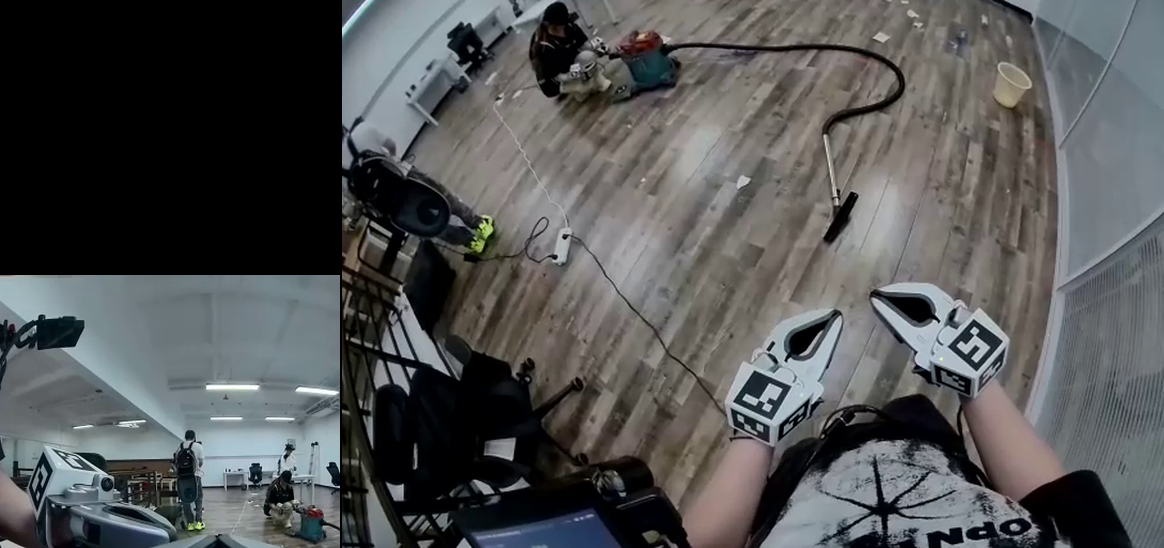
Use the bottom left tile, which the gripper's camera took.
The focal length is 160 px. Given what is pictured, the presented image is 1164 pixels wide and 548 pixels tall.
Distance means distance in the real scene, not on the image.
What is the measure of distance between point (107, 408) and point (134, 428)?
4.006 feet

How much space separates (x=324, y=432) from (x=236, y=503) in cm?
409.8

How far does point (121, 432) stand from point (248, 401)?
4.855 meters

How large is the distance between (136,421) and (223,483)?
3930 mm

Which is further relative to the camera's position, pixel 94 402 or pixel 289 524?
pixel 94 402

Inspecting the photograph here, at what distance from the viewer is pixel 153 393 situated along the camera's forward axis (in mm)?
3758

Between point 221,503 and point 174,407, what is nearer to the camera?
point 221,503

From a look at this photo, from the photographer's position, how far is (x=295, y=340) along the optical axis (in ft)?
9.020

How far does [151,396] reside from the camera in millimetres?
3633

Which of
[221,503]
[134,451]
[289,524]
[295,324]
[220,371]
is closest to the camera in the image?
[289,524]

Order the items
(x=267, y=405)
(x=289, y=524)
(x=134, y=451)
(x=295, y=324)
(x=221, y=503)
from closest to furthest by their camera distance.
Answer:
1. (x=289, y=524)
2. (x=295, y=324)
3. (x=221, y=503)
4. (x=267, y=405)
5. (x=134, y=451)

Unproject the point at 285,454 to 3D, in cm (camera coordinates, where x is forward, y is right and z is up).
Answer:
(289.9, 254.6, -84.5)

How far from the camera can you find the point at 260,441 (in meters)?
5.126

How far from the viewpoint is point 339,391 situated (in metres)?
2.734

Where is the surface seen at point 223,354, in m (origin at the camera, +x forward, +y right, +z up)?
(3.669, 1.141, 1.344)

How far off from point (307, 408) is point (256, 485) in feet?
11.263

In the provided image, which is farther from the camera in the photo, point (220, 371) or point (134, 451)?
point (134, 451)

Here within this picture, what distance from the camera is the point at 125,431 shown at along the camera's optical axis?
255.54 inches

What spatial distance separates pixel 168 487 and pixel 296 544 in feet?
9.820

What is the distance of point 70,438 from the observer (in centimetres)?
710.7

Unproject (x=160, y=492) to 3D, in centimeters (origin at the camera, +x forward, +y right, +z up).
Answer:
(337.6, -27.5, -176.8)

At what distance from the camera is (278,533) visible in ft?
4.808

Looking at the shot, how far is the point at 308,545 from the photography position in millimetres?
989
